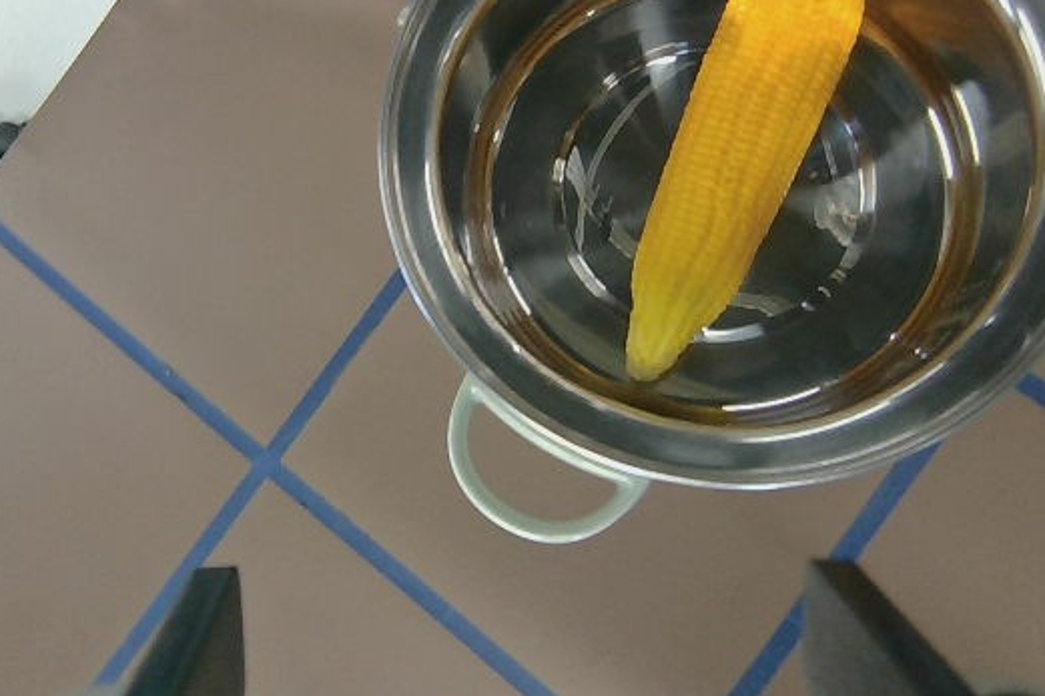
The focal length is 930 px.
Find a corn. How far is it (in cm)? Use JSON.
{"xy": [773, 63], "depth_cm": 35.4}
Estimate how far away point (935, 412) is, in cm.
28.5
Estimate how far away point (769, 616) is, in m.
0.406
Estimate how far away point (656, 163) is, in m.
0.412
